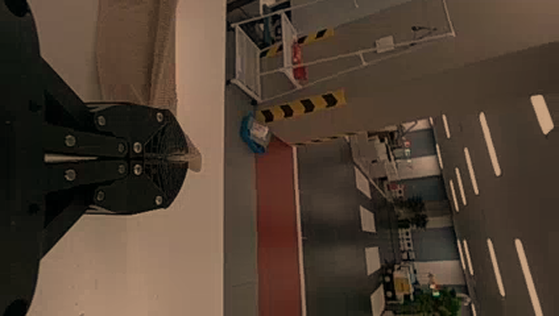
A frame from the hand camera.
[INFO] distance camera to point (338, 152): 5.53 metres
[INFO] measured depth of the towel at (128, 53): 0.43 metres
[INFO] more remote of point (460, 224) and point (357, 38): point (460, 224)
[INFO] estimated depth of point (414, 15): 2.15 metres
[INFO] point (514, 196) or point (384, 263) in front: point (514, 196)
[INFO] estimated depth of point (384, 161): 8.18 metres
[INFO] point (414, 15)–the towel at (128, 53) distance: 2.29 metres
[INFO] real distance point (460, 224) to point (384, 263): 4.30 metres
